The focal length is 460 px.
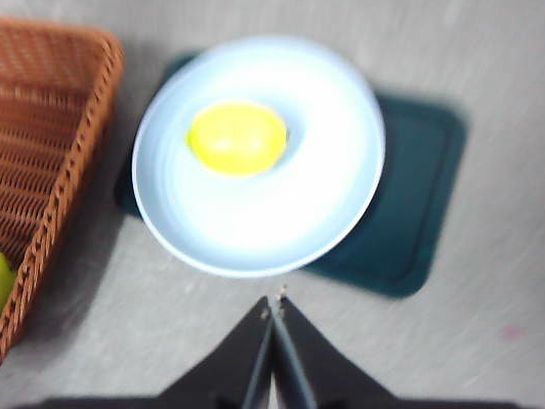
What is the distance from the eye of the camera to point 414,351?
1.060ft

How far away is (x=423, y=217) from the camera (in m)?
0.347

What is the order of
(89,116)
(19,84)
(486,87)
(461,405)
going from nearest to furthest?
(461,405), (89,116), (486,87), (19,84)

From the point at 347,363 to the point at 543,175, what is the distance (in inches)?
12.68

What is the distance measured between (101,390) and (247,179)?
196mm

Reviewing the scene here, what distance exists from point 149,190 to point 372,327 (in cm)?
20.1

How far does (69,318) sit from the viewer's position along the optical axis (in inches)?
14.67

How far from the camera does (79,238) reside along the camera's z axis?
1.290 feet

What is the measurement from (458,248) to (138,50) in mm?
337

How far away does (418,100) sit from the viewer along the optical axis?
15.01 inches

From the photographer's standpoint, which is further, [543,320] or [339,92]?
[339,92]

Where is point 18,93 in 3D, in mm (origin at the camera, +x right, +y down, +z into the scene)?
(-236, -103, 437)

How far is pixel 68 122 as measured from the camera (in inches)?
16.44

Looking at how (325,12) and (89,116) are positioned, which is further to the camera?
(325,12)

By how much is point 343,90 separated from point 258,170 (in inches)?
3.78

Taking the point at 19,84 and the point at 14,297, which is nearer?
the point at 14,297

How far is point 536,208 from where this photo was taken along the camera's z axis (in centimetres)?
34.0

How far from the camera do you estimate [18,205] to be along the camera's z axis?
398 millimetres

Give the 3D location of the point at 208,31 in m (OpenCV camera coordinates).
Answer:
(-0.060, -0.163, 0.441)

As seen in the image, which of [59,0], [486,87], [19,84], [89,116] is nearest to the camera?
[89,116]

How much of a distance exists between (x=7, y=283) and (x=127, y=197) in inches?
4.32

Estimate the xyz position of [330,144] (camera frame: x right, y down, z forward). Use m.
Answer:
(0.046, -0.048, 0.370)

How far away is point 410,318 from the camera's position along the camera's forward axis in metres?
0.331
